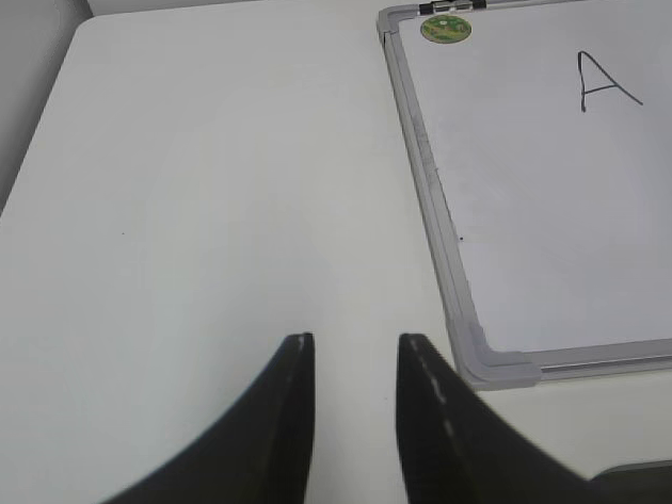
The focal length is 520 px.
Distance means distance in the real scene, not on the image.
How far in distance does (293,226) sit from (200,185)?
0.328 ft

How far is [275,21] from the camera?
619 millimetres

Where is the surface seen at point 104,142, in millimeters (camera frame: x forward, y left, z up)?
(507, 224, 106)

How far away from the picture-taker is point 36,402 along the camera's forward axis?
356 mm

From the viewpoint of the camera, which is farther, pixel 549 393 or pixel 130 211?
pixel 130 211

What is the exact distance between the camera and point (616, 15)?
583 mm

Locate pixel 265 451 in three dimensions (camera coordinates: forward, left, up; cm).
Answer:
(7.4, 1.0, -2.8)

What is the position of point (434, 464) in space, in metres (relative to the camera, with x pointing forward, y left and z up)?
(0.079, -0.014, -0.031)

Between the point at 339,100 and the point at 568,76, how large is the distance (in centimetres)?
23.0

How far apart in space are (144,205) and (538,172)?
0.341 m

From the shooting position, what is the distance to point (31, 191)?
47.3 cm

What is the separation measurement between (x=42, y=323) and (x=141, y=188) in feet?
0.461

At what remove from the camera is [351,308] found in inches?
15.20

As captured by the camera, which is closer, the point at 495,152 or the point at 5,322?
the point at 5,322

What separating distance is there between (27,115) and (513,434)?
2.050 feet

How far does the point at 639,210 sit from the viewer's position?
1.383 ft

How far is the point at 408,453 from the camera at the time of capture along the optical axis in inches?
4.07

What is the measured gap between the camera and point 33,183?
0.478 meters

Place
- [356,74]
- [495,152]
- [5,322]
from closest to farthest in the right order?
[5,322], [495,152], [356,74]

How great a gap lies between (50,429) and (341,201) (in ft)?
0.872

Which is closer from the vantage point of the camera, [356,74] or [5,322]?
[5,322]

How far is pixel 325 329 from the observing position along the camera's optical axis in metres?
0.377

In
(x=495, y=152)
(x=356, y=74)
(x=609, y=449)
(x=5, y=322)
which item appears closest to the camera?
(x=609, y=449)
